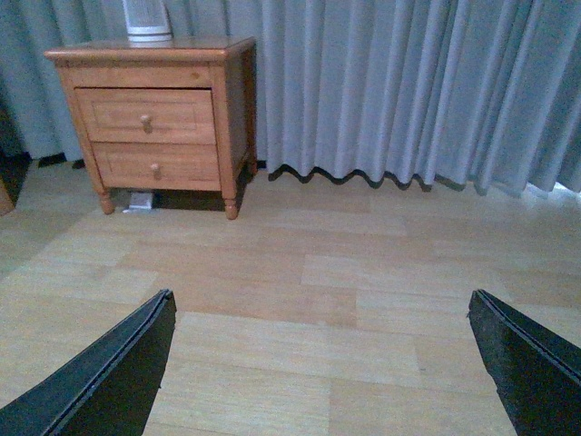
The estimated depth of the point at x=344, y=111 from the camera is 1.161 metres.
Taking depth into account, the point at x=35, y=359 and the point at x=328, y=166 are 0.998 metres apart.
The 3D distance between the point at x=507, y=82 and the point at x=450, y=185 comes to 0.390 metres.
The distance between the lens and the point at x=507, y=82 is 1.060 metres.
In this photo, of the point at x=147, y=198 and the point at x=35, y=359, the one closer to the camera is the point at x=35, y=359.
